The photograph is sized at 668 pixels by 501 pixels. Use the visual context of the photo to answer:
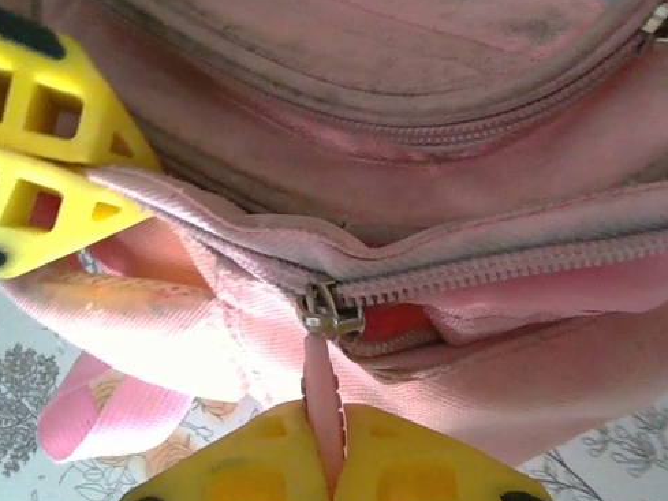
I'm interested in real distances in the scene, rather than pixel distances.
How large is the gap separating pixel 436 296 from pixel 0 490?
0.277 meters

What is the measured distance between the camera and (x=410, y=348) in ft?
0.342

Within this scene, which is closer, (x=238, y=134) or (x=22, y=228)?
(x=22, y=228)

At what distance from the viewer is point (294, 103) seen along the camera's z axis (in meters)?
0.126

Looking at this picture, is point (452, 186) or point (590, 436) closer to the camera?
point (452, 186)

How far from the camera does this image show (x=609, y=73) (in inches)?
4.70

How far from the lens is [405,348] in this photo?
10.4 centimetres

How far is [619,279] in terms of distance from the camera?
0.089m

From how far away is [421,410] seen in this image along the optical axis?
0.349 feet

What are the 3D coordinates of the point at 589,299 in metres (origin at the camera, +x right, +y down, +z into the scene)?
(0.043, 0.008, 0.090)

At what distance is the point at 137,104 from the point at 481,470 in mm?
124

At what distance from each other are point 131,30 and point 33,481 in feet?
0.741

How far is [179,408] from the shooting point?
181mm

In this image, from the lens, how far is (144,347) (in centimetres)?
12.3

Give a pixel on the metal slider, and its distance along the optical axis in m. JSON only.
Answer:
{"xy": [324, 311], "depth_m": 0.088}

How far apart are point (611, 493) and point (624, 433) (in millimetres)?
22

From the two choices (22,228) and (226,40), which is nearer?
(22,228)

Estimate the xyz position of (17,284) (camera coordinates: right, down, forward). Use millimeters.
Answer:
(-78, 8, 129)
